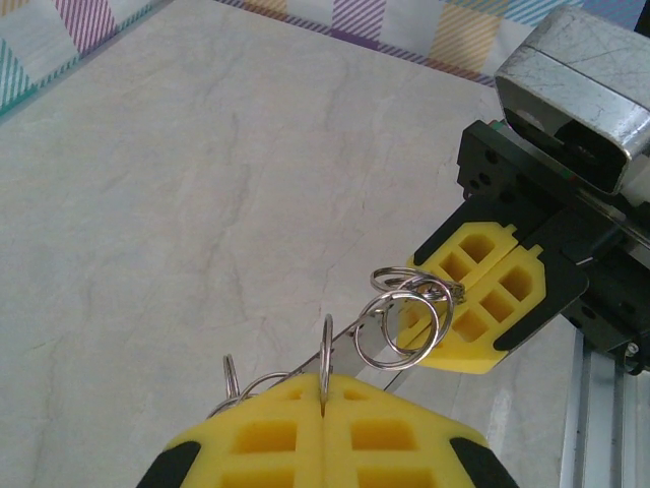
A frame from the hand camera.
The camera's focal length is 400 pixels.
**Looking at this photo, what's the depth of pixel <100, 50>? In centimetres, please.**
60.6 centimetres, roughly.

**Quick one: pixel <40, 21> nearer the lens than pixel <87, 219>? Write 1 for yes and 0 for no.**
0

**Which object, pixel <250, 76> or pixel <77, 162>, has more distance to the camera?**
Pixel <250, 76> is further.

**How far is pixel <87, 219> to pixel <100, 50>? In centimetres, please.**
Estimated: 33.4 centimetres.

**What's the distance to pixel <116, 402> from the camera position? In centimetres, please.**
About 33.2 centimetres.

**How far away from the viewer does pixel <132, 70> sit? In centimetres, please.**
57.4 centimetres.

**Measure pixel <250, 76> to pixel <77, 162>, straight line. In centimetres, please.**
Roughly 26.2 centimetres.

